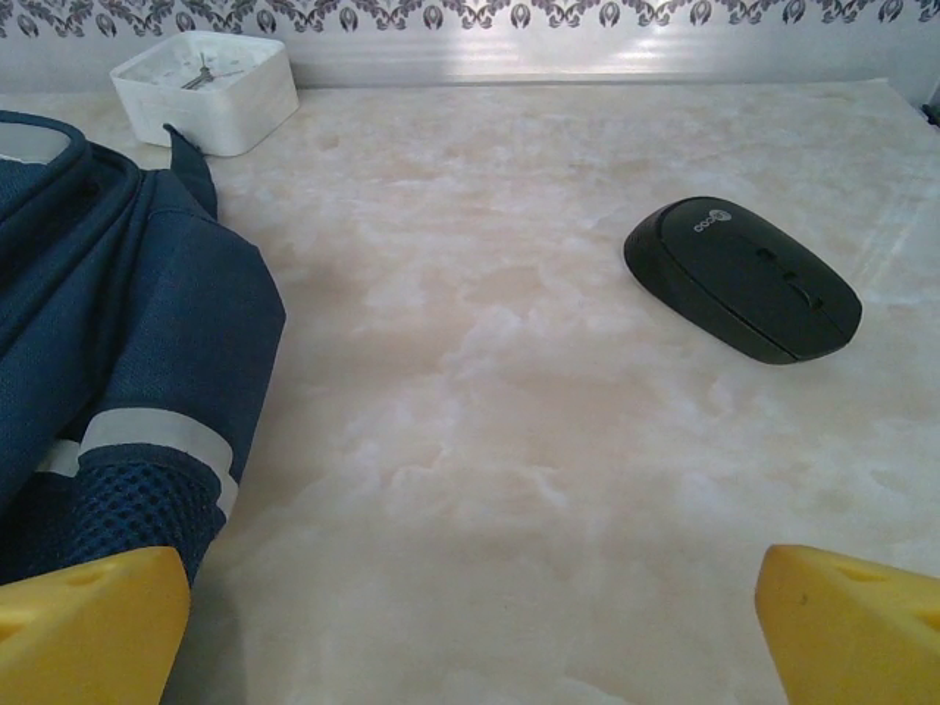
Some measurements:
* **real distance the black mouse at x=726, y=268 to the bag at x=141, y=312:** 21.1 centimeters
* **closer one (the black mouse, the bag):** The bag
